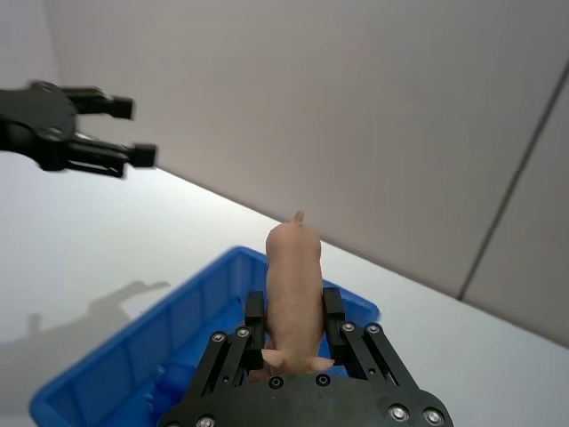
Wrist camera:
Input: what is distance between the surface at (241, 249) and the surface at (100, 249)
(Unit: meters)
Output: 0.228
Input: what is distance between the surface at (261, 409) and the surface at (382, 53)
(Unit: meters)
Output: 0.431
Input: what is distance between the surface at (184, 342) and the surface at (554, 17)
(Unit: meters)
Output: 0.482
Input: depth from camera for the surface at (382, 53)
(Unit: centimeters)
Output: 42.5
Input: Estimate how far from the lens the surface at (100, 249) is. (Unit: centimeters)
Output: 49.2
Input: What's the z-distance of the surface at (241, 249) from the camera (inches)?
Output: 15.9
